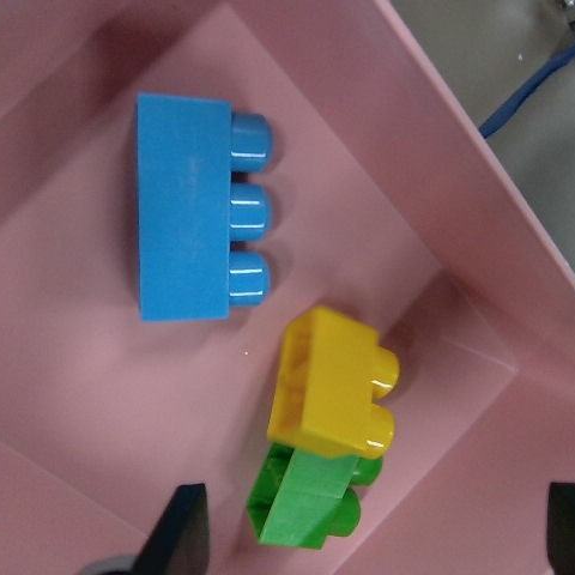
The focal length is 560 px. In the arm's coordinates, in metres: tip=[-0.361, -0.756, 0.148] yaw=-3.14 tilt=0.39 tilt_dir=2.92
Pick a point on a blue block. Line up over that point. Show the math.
Blue block: pixel (194, 140)
Going straight down, the gripper lands at: (261, 351)
Gap right in the image ≈ -0.032 m
Gap up in the image ≈ 0.105 m
Image right, in the arm's axes = (cos(yaw), sin(yaw)) = (cos(-3.14), sin(-3.14)) = (-1.000, -0.002)
Image up, in the arm's axes = (-sin(yaw), cos(yaw)) = (0.002, -1.000)
Move = gap right × image right + gap up × image up = -0.032 × (-1.000, -0.002) + 0.105 × (0.002, -1.000) = (0.032, -0.105) m
Goal = tip + move = (-0.361, -0.756) + (0.032, -0.105) = (-0.329, -0.861) m
Length of the move = √(0.032² + (-0.105)²) = 0.110 m
Already lined up (within 0.02 m)? 0.110 ≥ 0.02, so no
